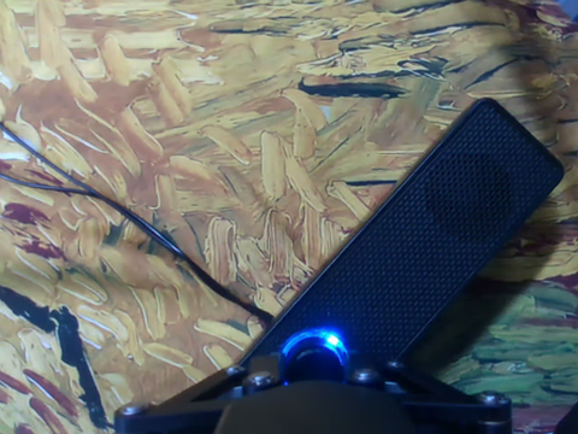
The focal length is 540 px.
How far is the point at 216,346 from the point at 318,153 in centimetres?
12.6

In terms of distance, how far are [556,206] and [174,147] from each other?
226 millimetres

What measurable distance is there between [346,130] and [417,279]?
0.339ft

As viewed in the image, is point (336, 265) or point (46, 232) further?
point (46, 232)

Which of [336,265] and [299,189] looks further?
[299,189]

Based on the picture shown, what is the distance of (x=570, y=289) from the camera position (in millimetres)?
309

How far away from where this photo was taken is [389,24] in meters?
0.319

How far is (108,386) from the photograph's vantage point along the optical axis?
31.9cm

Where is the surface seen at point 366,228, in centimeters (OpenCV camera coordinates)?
(3.8, 0.6, 26.2)

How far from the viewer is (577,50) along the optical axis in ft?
1.027

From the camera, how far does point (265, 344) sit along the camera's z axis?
0.262 meters

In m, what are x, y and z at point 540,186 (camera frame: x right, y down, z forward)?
(0.123, -0.015, 0.259)

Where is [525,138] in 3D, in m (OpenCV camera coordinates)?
(0.115, -0.038, 0.259)

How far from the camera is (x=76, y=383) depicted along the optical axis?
321 mm

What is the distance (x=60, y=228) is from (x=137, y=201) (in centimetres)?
4.5

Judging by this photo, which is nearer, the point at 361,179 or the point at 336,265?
the point at 336,265

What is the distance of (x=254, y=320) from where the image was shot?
0.318 metres

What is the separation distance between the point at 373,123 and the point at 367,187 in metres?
0.038

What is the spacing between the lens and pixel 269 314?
1.044 feet

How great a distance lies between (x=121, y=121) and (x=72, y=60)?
0.045 metres

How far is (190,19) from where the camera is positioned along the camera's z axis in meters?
0.325
